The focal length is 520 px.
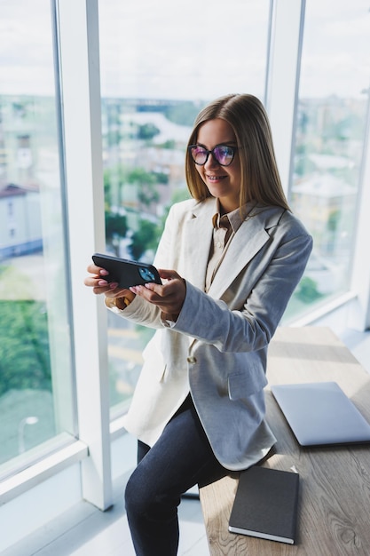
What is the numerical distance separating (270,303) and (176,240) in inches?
15.2

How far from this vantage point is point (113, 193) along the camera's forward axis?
224 centimetres

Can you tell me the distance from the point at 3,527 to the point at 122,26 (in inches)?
78.8

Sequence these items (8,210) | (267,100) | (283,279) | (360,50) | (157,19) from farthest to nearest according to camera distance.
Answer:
1. (360,50)
2. (267,100)
3. (157,19)
4. (8,210)
5. (283,279)

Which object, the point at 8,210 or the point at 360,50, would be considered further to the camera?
the point at 360,50

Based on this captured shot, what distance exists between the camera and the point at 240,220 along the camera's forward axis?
157 cm

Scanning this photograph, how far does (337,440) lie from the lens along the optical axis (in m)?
1.71

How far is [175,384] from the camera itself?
1603 mm

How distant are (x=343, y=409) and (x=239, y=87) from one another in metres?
1.66

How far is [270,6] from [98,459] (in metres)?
2.31

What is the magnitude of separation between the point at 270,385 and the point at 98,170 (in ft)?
3.48

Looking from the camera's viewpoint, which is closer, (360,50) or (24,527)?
(24,527)

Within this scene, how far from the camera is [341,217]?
12.7 ft

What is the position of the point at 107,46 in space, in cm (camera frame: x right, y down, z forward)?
(-30, -90, 204)

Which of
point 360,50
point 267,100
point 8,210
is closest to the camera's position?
point 8,210

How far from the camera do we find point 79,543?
2.02 m

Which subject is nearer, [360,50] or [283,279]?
[283,279]

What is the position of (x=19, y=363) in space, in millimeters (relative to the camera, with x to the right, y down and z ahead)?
(-617, 320, 1961)

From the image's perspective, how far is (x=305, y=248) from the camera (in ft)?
4.97

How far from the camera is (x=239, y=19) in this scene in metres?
2.54

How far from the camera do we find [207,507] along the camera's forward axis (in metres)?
1.42

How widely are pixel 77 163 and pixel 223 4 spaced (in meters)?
1.23

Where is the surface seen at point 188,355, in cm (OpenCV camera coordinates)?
(1, 23, 155)
